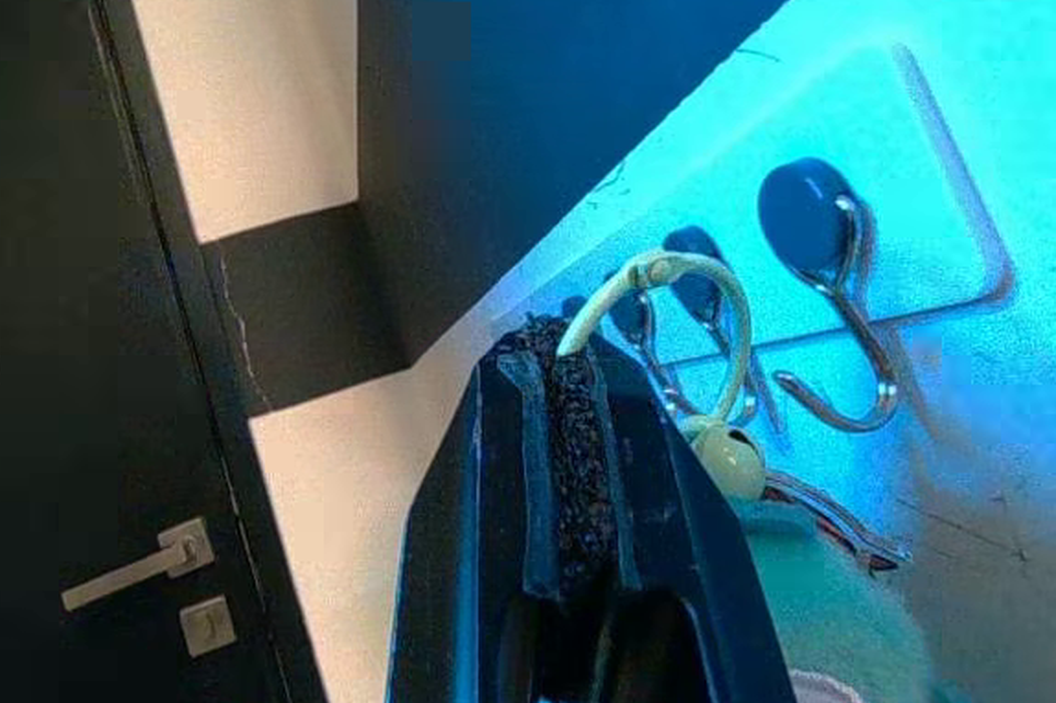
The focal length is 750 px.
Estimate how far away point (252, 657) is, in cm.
82.3
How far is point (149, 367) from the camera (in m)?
0.849
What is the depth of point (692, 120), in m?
0.151
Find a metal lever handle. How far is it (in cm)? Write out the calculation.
Position in the image: (186, 551)
Endpoints: (60, 598), (207, 539)
Span in pixels = sqrt((207 - 60)^2 + (598 - 539)^2) = 158 px
Actual span: about 16.8 cm
Depth = focal length * actual span / span in pixels = 750 * 16.8 / 158 = 79.7 cm
